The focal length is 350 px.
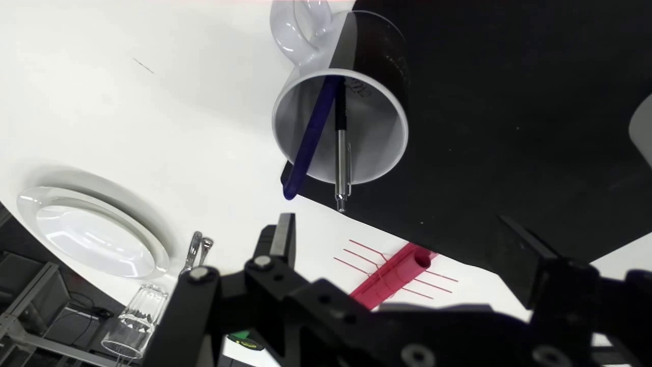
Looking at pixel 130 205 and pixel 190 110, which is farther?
pixel 130 205

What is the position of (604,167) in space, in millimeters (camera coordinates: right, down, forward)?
(257, -14, 317)

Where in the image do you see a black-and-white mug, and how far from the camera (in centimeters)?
(379, 46), 22.6 centimeters

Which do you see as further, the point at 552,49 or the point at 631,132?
the point at 631,132

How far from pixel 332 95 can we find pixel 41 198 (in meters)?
0.493

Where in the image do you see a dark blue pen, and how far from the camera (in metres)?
(311, 134), 0.243 metres

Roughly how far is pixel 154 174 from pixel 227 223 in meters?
0.117

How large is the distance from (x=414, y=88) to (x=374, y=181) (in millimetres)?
117

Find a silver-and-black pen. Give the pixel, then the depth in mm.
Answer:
(341, 158), 246 mm

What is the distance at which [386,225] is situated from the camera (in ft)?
1.398

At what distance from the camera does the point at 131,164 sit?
444 millimetres

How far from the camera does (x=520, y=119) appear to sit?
0.981 feet

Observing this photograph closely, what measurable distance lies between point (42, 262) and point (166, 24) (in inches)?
116.35

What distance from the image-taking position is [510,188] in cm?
35.2

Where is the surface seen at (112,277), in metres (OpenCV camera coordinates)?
(-0.421, 0.190, 0.706)

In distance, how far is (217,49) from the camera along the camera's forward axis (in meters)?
0.310

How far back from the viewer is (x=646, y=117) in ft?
0.870

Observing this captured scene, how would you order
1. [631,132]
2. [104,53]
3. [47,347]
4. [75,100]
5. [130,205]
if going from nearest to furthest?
[631,132] < [104,53] < [75,100] < [130,205] < [47,347]

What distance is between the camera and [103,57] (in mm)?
338

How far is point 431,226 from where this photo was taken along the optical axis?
1.353ft
